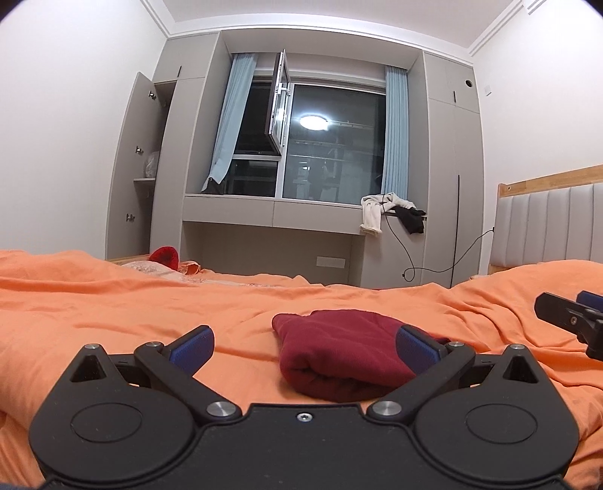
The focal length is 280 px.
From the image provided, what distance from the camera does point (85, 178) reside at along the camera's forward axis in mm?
1313

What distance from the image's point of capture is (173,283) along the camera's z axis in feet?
2.05

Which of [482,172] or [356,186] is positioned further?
[356,186]

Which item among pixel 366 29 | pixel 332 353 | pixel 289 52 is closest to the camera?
pixel 332 353

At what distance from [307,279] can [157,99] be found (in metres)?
2.08

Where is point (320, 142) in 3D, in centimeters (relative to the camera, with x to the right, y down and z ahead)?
(13.0, -115.1, 258.5)

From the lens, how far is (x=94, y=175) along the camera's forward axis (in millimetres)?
1398

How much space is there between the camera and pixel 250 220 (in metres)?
1.88

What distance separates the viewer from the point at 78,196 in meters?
1.29

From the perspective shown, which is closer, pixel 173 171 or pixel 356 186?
pixel 173 171

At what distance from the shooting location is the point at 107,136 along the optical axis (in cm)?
142.9

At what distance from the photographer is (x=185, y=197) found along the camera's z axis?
1851 mm

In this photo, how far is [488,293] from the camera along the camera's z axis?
0.64 m

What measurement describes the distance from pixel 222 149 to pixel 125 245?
1104mm

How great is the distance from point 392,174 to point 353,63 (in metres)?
1.18

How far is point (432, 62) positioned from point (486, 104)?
22.73 inches

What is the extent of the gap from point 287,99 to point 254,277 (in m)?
1.90

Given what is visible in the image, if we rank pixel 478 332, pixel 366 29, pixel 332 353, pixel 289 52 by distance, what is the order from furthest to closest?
pixel 289 52, pixel 366 29, pixel 478 332, pixel 332 353

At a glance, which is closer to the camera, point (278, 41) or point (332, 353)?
point (332, 353)

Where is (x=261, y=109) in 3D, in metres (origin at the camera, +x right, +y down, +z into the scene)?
(-0.442, -1.456, 2.415)

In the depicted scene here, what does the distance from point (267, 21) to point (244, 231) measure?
1.90 meters

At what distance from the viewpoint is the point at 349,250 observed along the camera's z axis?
2.41 meters

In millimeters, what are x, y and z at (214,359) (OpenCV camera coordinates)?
(-108, 115, 302)
